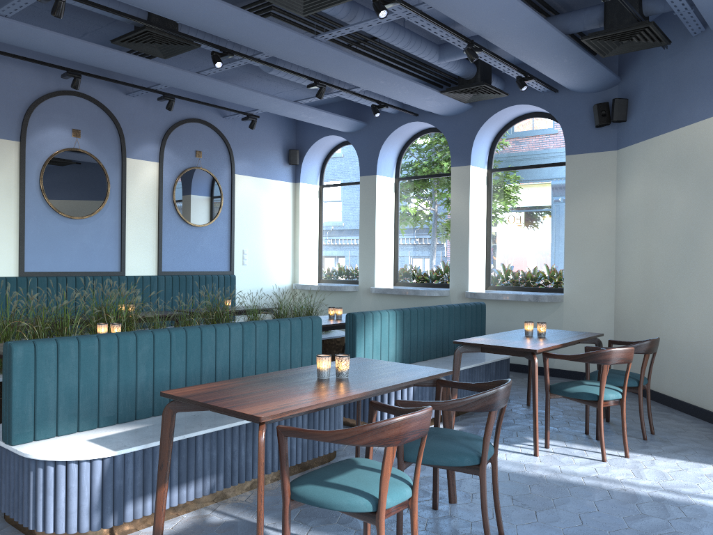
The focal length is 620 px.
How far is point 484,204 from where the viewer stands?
8580mm

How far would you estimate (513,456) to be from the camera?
4373 mm

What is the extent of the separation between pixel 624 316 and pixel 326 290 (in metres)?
4.35

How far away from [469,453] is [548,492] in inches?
42.8

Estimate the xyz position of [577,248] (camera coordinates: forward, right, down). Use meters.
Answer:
(7.35, 2.63, -0.23)

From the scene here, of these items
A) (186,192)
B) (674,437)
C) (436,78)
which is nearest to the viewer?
(674,437)

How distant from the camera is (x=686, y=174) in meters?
5.78

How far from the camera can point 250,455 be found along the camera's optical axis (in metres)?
3.60

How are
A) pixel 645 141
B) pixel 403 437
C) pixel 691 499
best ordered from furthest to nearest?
pixel 645 141 → pixel 691 499 → pixel 403 437

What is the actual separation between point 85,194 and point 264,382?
218 inches

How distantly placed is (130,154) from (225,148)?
158cm

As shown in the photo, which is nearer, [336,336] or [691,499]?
[691,499]

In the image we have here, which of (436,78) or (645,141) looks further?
(436,78)

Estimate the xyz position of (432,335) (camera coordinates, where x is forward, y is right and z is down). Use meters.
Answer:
(5.84, 0.71, 0.64)

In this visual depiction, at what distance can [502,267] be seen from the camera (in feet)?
27.9

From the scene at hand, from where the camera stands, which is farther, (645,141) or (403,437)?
(645,141)

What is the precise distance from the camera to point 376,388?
9.76ft

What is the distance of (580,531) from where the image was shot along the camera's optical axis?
10.4ft

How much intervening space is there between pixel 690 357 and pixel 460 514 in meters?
3.48

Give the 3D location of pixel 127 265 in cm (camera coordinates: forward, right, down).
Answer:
(805, -298, -2)

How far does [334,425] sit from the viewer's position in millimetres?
4187

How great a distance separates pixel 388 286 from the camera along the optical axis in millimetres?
9374

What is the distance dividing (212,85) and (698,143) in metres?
5.17
